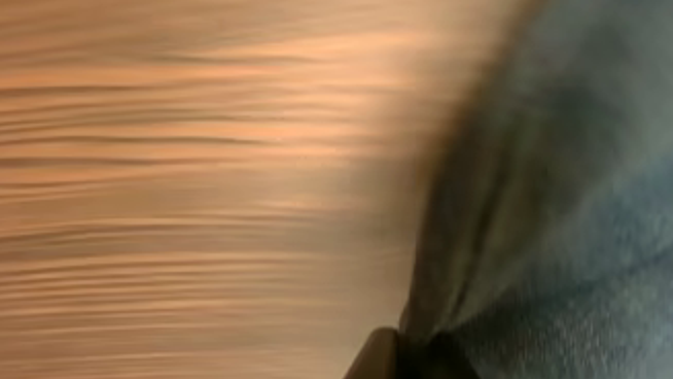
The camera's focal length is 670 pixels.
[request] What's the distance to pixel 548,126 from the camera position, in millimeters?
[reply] Roughly 283 millimeters.
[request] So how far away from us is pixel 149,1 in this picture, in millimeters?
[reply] Roughly 290 millimeters.
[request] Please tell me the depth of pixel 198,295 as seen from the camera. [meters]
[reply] Roughly 0.310 meters.
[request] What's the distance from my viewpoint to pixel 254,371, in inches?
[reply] Roughly 12.3 inches.
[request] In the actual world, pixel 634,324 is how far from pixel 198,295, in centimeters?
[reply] Roughly 19.4 centimeters.
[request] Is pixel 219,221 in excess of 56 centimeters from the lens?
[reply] No.
